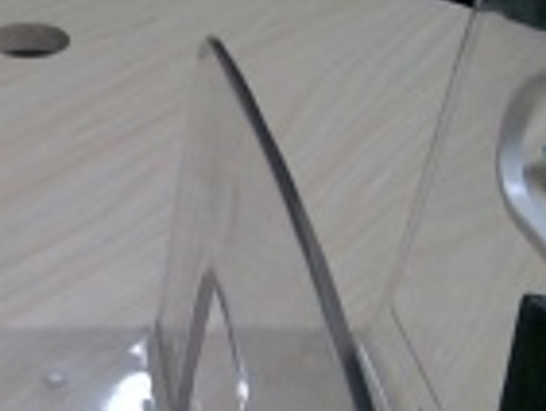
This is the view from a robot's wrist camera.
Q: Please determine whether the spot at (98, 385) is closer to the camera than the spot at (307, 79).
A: yes
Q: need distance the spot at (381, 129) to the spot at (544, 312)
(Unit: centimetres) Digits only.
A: 36.8
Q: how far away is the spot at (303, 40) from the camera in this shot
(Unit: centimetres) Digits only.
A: 54.1
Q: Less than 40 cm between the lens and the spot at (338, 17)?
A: no
